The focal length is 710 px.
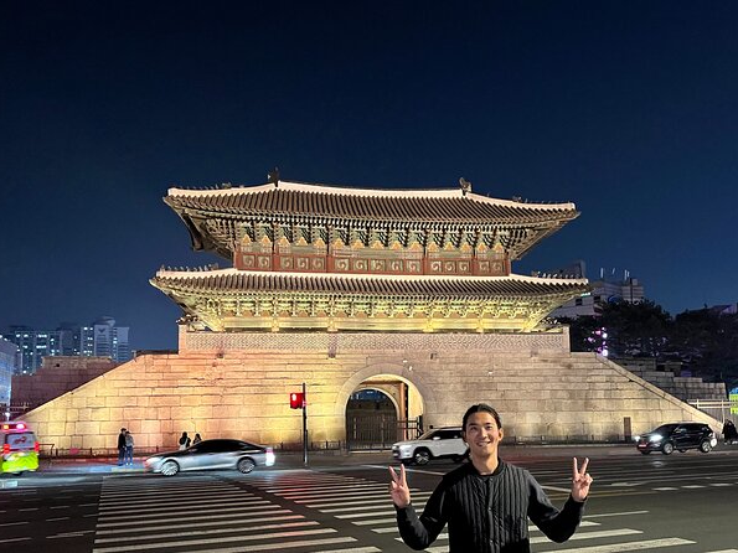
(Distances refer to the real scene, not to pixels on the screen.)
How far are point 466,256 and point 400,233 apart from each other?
3.78 meters

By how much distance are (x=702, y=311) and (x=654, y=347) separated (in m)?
7.03

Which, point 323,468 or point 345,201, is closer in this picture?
point 323,468

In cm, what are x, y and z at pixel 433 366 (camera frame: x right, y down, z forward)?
(293, 408, 3239)

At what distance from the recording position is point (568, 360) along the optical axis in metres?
33.9

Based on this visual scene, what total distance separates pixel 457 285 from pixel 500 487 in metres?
29.8

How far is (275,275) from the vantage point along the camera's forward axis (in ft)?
107

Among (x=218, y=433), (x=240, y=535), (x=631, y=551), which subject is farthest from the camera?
(x=218, y=433)

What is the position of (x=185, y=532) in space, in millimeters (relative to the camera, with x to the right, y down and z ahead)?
(-2879, 4018, 11255)

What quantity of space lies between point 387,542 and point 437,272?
25.3 meters

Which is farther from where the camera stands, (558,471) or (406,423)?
(406,423)

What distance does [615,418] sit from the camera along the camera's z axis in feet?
109

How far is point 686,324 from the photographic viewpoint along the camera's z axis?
197ft

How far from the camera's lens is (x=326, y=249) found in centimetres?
3379

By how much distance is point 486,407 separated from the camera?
4.26 m

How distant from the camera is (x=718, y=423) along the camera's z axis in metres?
35.5

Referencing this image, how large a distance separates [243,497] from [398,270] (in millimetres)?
19566

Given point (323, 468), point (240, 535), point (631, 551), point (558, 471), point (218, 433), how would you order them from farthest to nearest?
1. point (218, 433)
2. point (323, 468)
3. point (558, 471)
4. point (240, 535)
5. point (631, 551)

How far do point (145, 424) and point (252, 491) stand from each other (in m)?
13.3

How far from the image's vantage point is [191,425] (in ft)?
96.9

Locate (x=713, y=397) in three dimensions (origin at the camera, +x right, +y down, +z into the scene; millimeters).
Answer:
(18063, 6334, 37097)

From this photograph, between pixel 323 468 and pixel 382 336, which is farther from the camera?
pixel 382 336

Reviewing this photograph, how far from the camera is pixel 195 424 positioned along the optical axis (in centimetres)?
2957
